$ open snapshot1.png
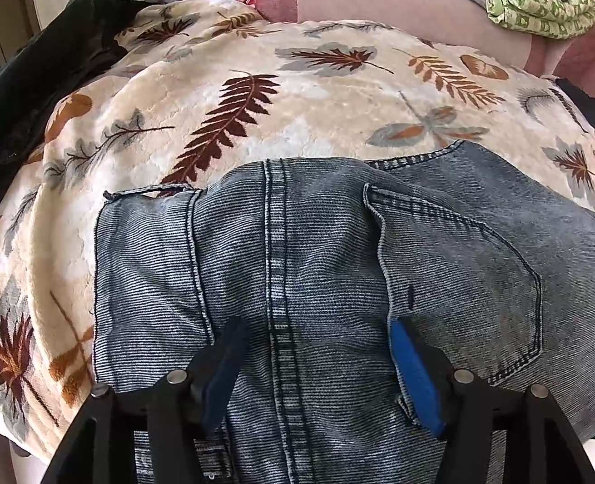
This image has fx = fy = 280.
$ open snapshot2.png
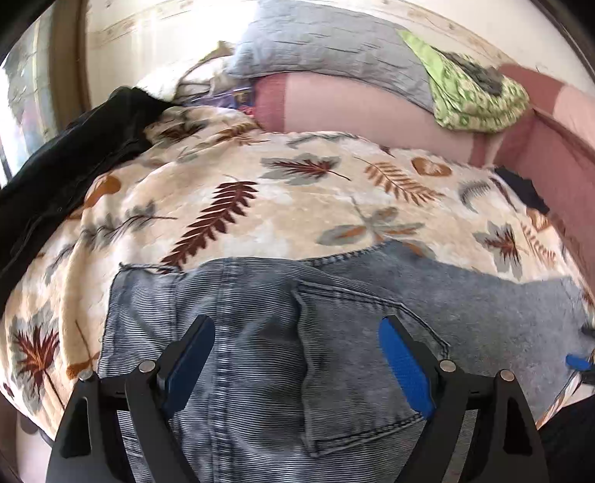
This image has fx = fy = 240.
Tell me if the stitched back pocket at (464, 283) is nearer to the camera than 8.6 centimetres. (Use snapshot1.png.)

Nope.

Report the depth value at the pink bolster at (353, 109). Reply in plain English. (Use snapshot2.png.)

Roughly 56.6 centimetres.

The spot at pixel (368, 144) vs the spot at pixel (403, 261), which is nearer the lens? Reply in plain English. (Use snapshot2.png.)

Pretty sure it's the spot at pixel (403, 261).

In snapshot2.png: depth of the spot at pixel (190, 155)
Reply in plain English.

Roughly 35.1 centimetres.

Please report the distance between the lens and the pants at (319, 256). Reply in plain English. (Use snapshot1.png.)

Close to 11.7 centimetres.

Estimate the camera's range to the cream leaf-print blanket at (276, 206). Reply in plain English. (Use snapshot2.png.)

I'd estimate 30.0 centimetres.

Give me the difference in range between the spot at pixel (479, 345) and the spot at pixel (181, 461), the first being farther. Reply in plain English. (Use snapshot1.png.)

My estimate is 6.7 centimetres.

